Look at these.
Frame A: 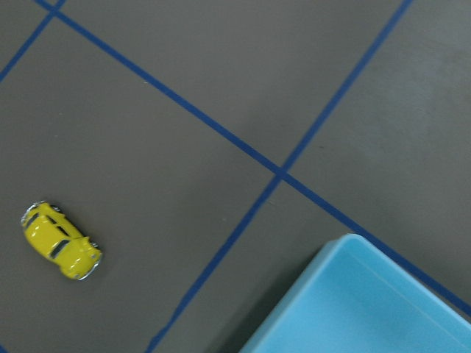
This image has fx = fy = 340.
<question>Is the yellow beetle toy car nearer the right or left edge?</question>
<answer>left</answer>
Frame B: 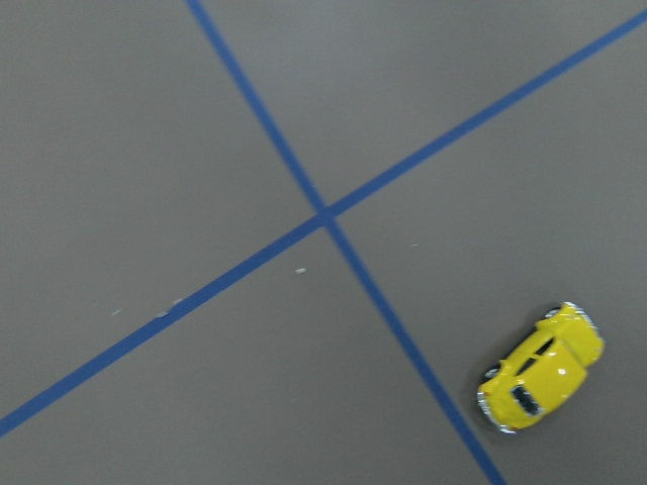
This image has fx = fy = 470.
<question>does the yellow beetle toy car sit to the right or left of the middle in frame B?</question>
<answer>right</answer>
